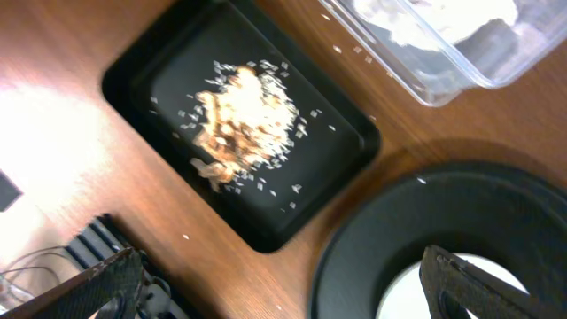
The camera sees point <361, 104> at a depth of 0.345 meters.
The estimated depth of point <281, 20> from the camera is 0.344 meters.
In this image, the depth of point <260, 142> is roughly 0.345 meters.
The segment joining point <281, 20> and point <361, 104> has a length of 0.138 meters.
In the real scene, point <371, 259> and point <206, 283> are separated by 0.203 meters, point to point.
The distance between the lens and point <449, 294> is 0.080 meters.
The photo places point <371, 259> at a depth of 0.346 meters.
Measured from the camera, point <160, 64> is 0.346 meters away.
